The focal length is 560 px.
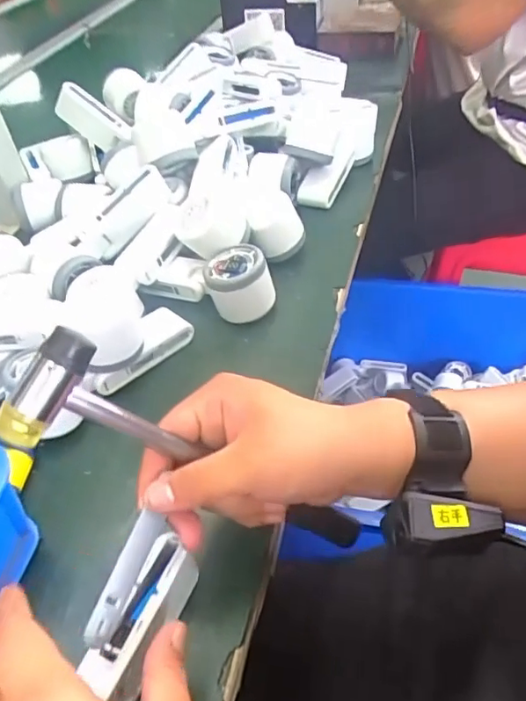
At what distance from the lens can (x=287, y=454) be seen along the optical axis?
0.304m

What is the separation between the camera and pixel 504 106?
0.971m

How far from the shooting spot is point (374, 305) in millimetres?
1143

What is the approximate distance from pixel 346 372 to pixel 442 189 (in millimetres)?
443

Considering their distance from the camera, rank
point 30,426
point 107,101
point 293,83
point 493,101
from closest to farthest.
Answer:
point 30,426
point 107,101
point 293,83
point 493,101

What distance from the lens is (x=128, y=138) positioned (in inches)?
26.49

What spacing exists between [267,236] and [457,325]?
2.319 feet

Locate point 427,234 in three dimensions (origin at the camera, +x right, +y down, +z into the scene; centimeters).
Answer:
(38.6, -27.2, 132.0)

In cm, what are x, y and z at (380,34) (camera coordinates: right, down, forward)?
(20.1, -54.2, 96.2)

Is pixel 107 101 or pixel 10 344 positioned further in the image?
pixel 107 101

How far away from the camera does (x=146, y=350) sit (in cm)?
48.7

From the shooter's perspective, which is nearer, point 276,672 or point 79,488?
point 79,488

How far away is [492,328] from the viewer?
1.139 metres

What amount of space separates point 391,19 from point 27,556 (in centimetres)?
96.2

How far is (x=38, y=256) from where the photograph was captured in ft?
1.820

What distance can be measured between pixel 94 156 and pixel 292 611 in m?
0.580

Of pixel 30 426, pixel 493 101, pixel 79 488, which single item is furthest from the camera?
pixel 493 101

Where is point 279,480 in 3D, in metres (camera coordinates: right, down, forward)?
(0.009, 0.070, 0.302)

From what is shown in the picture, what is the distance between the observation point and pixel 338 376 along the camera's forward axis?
124.8 cm

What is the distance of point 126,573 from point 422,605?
272mm

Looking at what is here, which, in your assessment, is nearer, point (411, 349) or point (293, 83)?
point (293, 83)

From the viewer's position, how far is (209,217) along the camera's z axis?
524 mm

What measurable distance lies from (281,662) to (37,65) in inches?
49.40
